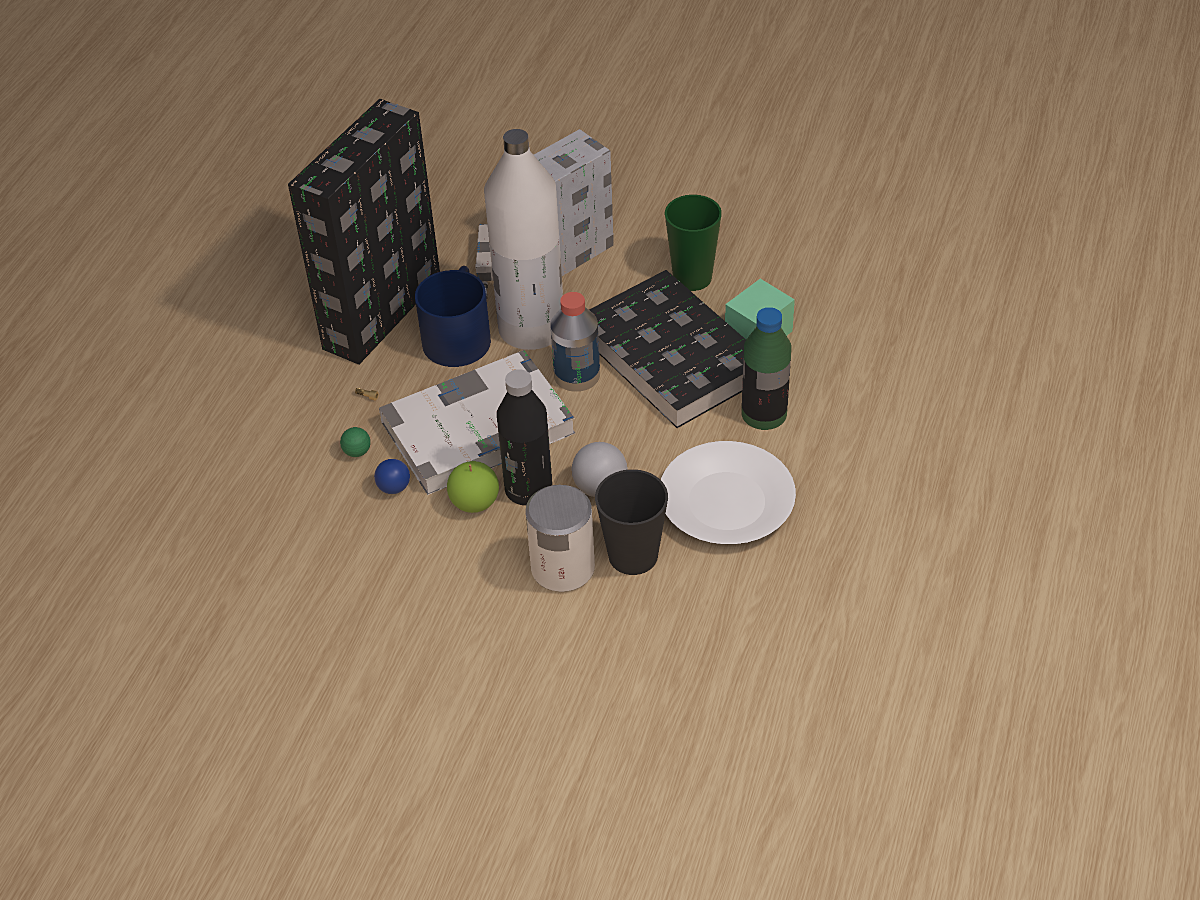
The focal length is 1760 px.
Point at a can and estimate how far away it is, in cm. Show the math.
Location: (560, 537)
Edges: (557, 485), (563, 591)
Size in pixels = sqrt((563 - 557)^2 + (591 - 485)^2) = 106 px
True size ≈ 12.4 cm
Depth = focal length * true size / size in pixels = 1760 * 12.4 / 106 = 205.9 cm
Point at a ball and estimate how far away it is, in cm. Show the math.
Location: (596, 465)
Edges: (575, 482), (616, 448)
Size in pixels = sqrt((616 - 575)^2 + (482 - 448)^2) = 53 px
True size ≈ 6.4 cm
Depth = focal length * true size / size in pixels = 1760 * 6.4 / 53 = 212.5 cm
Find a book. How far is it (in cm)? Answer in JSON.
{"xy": [464, 420], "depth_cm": 216.7}
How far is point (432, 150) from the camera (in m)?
2.574
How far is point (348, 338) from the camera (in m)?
2.250
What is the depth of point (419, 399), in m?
2.194
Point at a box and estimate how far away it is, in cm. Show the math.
Location: (581, 196)
Edges: (568, 136), (595, 255)
Size in pixels = sqrt((595 - 568)^2 + (255 - 136)^2) = 122 px
True size ≈ 17.3 cm
Depth = focal length * true size / size in pixels = 1760 * 17.3 / 122 = 249.6 cm
